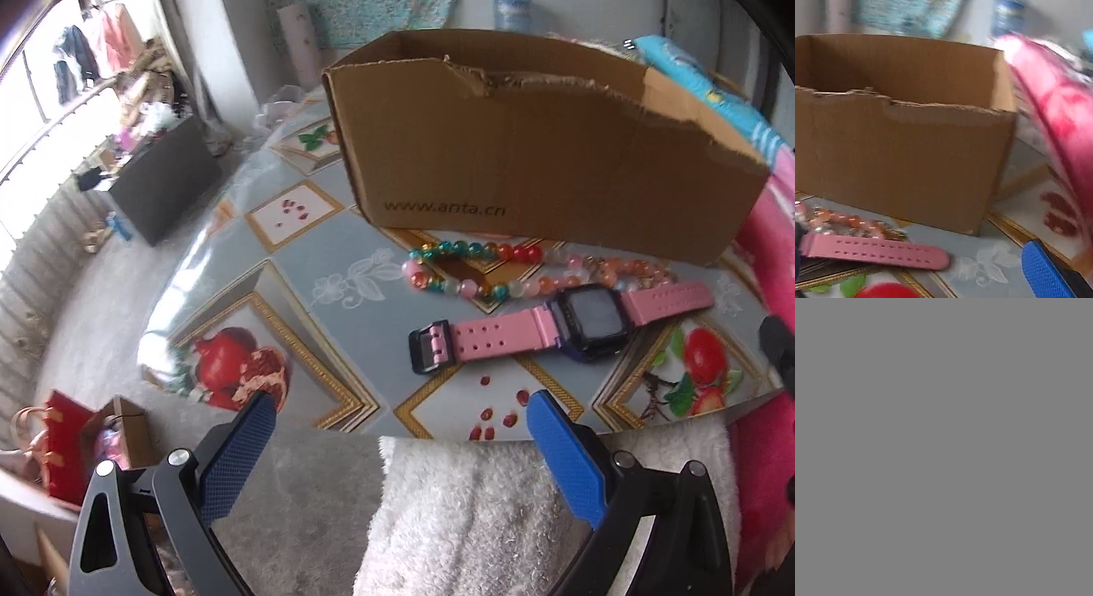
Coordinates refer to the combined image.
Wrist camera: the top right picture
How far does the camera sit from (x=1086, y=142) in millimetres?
364

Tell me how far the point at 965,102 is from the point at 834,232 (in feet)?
0.848

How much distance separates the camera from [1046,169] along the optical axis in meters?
0.298

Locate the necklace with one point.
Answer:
(800, 210)

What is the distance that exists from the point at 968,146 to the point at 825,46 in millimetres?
311

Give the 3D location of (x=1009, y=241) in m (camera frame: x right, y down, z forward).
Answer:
(0.053, 0.072, 0.201)

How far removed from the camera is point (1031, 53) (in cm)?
73.4

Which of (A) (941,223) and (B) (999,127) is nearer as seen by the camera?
(B) (999,127)

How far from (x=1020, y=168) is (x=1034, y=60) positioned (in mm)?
503

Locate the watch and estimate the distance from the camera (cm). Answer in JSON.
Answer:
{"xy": [835, 243], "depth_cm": 16.8}

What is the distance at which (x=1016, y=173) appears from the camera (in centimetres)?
28.3

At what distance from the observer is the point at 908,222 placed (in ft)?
0.681

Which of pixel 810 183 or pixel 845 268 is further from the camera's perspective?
pixel 810 183

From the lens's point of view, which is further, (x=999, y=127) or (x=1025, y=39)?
(x=1025, y=39)

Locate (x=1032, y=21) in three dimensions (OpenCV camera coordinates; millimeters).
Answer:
(797, -1116, 2090)

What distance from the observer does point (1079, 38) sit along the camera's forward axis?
6.933 ft

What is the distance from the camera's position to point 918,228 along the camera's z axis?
0.666 feet

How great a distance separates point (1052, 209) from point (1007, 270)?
92mm

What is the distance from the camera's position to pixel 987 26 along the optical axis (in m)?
2.149
